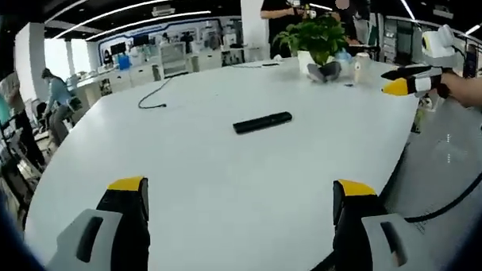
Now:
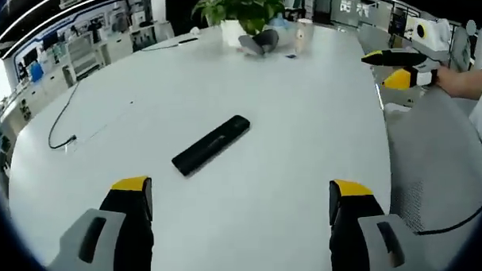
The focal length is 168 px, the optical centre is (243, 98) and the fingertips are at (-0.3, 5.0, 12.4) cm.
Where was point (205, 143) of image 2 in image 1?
[259, 120]
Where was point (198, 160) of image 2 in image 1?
[250, 127]
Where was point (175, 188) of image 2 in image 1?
[228, 140]
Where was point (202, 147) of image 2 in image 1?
[256, 122]
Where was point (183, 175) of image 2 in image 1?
[237, 133]
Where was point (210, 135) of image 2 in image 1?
[265, 117]
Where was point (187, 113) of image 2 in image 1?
[254, 106]
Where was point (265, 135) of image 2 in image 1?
[301, 127]
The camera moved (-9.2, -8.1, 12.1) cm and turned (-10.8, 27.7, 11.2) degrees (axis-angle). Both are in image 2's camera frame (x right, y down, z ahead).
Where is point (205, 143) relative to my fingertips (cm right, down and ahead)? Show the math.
Same point in image 1: (259, 120)
Lens distortion: small
Corrected for the turn = (259, 120) rotated by (10.8, -27.7, -11.2) degrees = (176, 93)
Shift in y = 93 - 143 = -50 px
Pixels from centre = 93 - 98 = -5 px
Depth = (focal length * move down - pixels from centre * move ahead) / shift = (168 * (-8.1) - (-5) * 12.1) / (-50) = (-1360.8 - (-60.5)) / (-50) = -1300.3 / (-50) = 26.0 cm
Right of the camera ≈ -6.3 cm
Down from the camera ≈ 7.3 cm
Offset = (right, down, depth) - fingertips = (-6.3, 7.3, 26.0) - (-0.3, 5.0, 12.4) = (-6.0, 2.3, 13.6) cm
Between the fingers? no
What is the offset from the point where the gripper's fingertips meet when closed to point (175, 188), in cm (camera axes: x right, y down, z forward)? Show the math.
Same point in image 1: (228, 140)
Lens distortion: too large to triangulate
Depth by eye ≈ 19.8 cm
Right of the camera ≈ -9.6 cm
Down from the camera ≈ 12.7 cm
Offset = (right, down, depth) - fingertips = (-9.6, 12.7, 19.8) - (-0.3, 5.0, 12.4) = (-9.3, 7.7, 7.4) cm
Between the fingers? no
